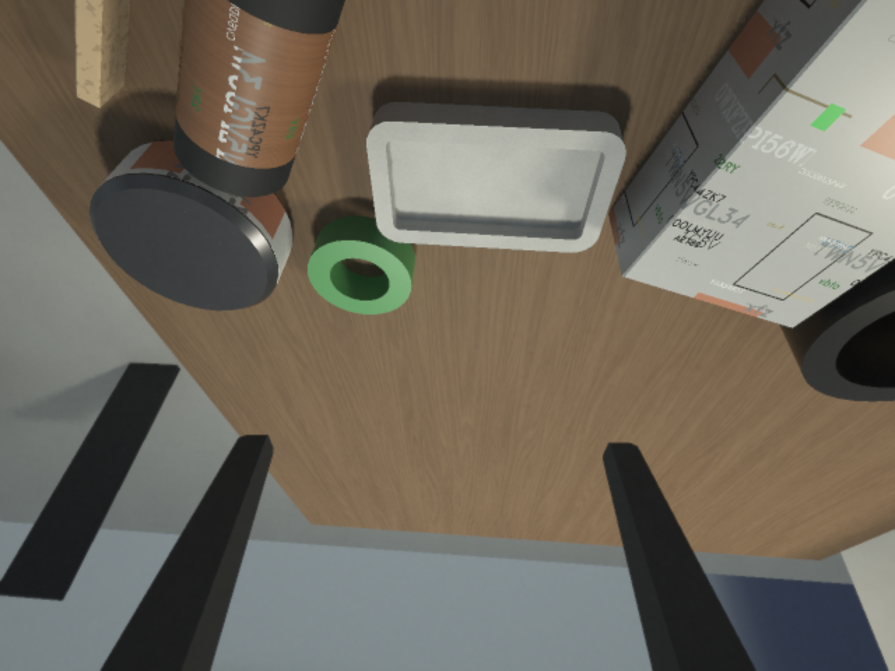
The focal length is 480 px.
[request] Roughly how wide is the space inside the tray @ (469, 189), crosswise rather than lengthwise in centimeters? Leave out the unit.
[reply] 4.6
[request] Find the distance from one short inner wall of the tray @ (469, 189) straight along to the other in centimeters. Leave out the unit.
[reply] 8.9
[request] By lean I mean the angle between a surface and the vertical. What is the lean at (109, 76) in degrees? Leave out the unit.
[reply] 0
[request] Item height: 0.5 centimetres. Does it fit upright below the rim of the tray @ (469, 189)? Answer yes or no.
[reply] yes
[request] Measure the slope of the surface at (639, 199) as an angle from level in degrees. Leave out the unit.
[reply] 90
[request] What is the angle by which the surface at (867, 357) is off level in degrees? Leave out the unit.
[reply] 90
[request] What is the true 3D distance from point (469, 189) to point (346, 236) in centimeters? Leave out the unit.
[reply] 6.5
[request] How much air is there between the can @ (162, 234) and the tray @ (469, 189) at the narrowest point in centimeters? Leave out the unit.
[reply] 4.9
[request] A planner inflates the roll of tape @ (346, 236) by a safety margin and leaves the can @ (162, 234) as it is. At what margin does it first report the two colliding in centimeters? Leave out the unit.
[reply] 1.2
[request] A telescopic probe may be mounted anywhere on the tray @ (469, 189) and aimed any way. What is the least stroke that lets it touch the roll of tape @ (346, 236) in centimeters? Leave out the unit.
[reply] 0.5
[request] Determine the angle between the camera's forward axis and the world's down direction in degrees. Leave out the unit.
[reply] 52
